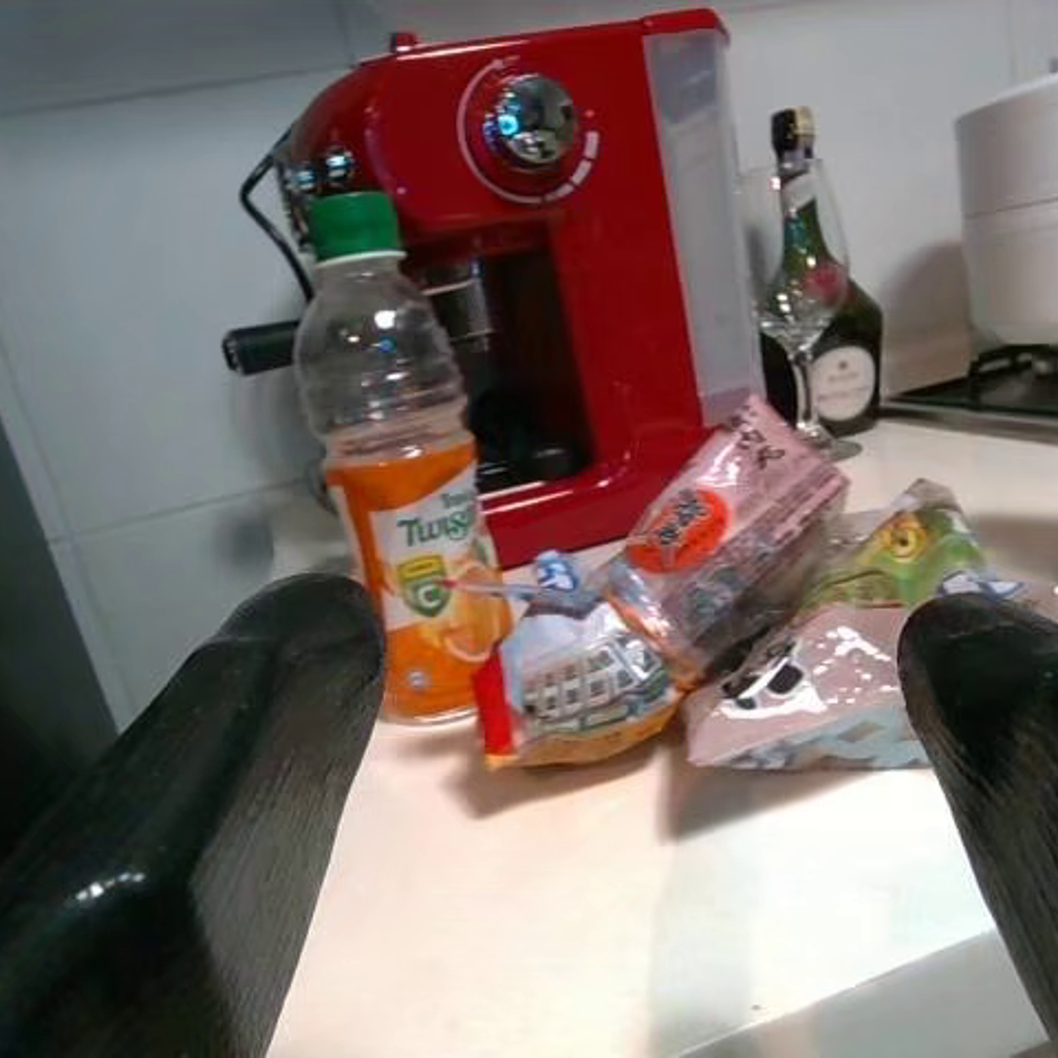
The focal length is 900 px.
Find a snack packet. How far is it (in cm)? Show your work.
Pixel: (651, 587)
Edge pixels: (649, 643), (817, 447)
Size in pixels = sqrt((817 - 649)^2 + (643 - 447)^2) = 258 px
Actual size ≈ 7.1 cm
Depth = focal length * actual size / size in pixels = 900 * 7.1 / 258 = 24.8 cm
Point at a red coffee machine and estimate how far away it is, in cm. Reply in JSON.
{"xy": [576, 245], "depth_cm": 48.7}
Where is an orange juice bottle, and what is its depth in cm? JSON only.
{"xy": [397, 552], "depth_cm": 30.8}
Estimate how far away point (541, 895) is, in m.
0.215
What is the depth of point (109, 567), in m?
0.662
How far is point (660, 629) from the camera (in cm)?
25.0
